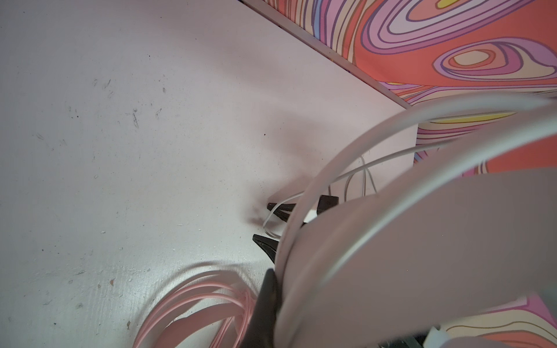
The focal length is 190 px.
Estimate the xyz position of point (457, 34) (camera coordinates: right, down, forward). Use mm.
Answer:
(343, -248, 376)

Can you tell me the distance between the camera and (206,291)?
319 mm

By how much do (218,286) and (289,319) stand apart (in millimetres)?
309

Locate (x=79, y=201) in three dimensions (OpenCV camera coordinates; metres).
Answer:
(-0.236, 0.033, 0.228)

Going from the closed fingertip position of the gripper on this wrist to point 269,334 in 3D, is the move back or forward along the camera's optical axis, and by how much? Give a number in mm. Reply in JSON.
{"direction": "back", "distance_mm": 35}

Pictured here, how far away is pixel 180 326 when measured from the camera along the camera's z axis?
0.919 feet

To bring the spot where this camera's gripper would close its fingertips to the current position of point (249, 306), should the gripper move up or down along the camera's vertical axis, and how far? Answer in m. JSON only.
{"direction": "down", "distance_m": 0.146}

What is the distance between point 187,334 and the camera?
261mm

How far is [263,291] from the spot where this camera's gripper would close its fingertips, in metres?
0.019

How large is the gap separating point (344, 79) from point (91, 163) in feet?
1.600

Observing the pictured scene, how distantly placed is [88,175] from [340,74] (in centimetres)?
48.5

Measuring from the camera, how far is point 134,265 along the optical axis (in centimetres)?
26.3

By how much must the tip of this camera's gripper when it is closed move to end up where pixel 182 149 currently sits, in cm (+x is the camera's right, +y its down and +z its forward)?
(-14.1, -8.0, 19.0)

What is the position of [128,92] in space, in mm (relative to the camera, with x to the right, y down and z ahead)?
(-191, -93, 246)

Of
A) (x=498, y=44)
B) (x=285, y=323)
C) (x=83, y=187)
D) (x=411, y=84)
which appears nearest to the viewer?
(x=285, y=323)

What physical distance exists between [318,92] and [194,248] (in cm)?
36.8

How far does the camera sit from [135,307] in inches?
10.51

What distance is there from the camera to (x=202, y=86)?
293 mm

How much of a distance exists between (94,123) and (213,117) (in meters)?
0.140

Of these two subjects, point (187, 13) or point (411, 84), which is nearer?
point (187, 13)

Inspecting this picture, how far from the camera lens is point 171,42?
267mm

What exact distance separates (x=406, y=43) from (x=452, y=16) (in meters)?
0.083

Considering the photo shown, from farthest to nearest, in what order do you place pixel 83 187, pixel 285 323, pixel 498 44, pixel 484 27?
pixel 498 44 > pixel 484 27 > pixel 83 187 > pixel 285 323

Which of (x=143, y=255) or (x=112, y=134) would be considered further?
(x=143, y=255)

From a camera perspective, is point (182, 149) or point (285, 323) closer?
point (285, 323)

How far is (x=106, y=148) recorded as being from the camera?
0.781 feet

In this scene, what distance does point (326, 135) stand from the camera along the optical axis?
1.458 ft
